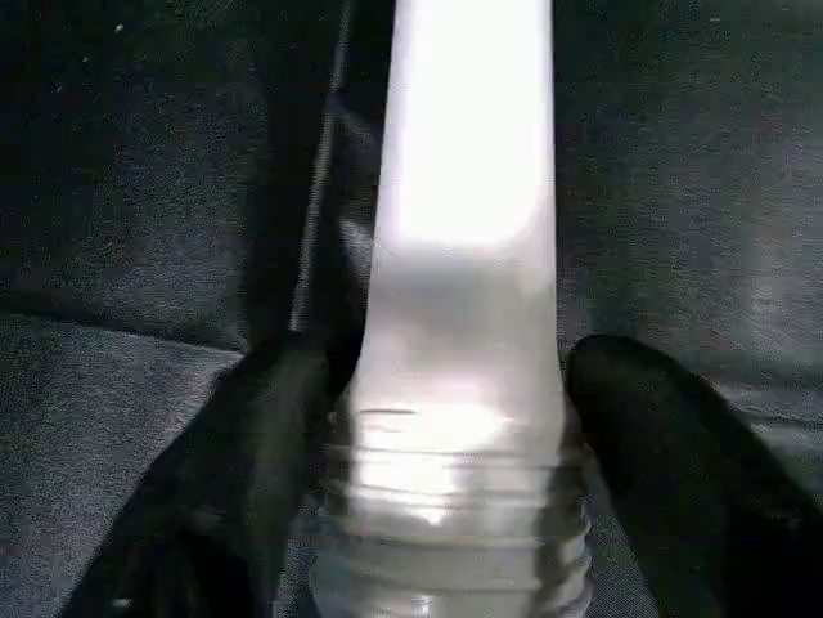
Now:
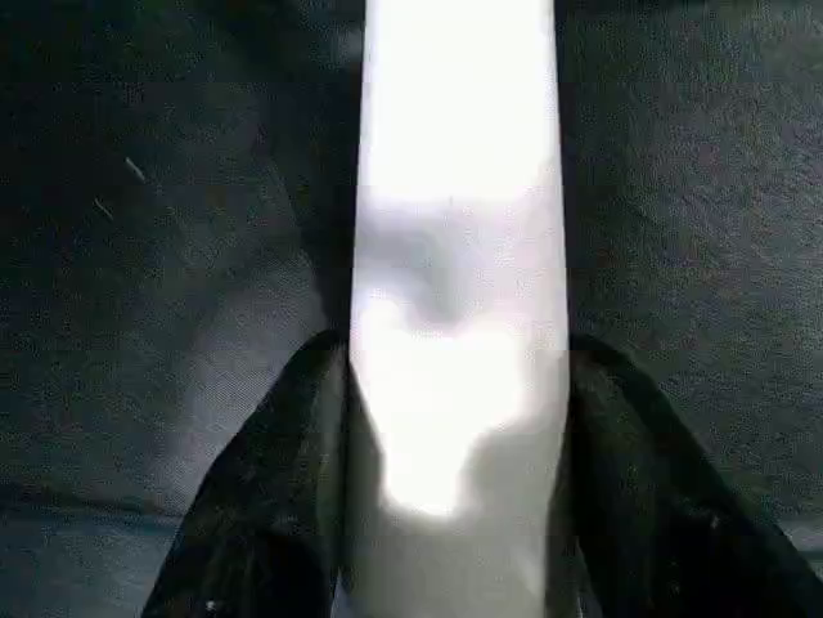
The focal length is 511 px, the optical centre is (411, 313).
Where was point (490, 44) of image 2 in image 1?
out of view
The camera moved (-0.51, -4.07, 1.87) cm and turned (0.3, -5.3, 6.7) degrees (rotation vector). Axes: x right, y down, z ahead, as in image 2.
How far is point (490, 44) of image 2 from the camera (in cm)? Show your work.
Match in image 1: out of view, so can't triangulate
Estimated depth ~ 9.1 cm
